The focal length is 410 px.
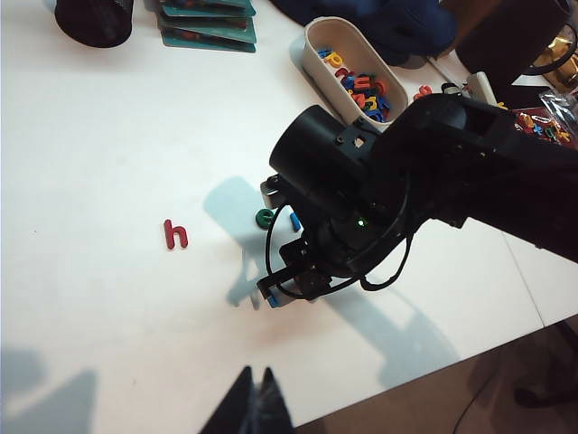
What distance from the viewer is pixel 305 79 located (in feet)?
2.013

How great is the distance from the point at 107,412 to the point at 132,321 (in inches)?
3.08

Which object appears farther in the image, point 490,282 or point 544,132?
point 544,132

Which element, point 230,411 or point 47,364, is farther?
point 47,364

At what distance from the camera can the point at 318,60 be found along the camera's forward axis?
0.572 metres

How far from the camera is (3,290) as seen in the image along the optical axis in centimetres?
35.7

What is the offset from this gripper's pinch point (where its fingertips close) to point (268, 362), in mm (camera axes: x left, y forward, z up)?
(20, 331, -111)

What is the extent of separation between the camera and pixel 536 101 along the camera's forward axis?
2.818ft

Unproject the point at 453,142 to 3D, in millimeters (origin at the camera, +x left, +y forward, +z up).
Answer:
(-85, 223, 41)

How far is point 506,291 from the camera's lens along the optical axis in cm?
61.0

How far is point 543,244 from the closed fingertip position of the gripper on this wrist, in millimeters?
197

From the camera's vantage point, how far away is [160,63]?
20.35 inches

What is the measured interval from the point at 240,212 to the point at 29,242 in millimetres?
209

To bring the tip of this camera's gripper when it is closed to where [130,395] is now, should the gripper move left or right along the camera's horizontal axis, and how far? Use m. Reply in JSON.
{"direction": "left", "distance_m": 0.138}

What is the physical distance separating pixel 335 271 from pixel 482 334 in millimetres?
299

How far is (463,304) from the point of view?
56.6cm

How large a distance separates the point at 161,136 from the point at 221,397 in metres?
0.292

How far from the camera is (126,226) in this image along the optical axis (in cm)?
42.2

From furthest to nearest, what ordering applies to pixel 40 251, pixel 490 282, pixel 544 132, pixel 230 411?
pixel 544 132 → pixel 490 282 → pixel 40 251 → pixel 230 411

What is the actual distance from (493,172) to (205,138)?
1.187 feet

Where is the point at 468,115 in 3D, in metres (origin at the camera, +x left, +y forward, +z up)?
(-0.103, 0.247, 0.062)

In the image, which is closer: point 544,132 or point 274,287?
point 274,287

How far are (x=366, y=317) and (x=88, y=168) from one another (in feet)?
1.153

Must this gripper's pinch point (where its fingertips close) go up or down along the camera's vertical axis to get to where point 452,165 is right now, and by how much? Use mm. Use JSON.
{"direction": "up", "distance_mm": 67}

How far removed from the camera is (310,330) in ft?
1.502

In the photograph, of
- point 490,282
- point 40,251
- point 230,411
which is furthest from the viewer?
point 490,282

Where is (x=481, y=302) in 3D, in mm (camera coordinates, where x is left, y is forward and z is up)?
(-261, 581, -119)
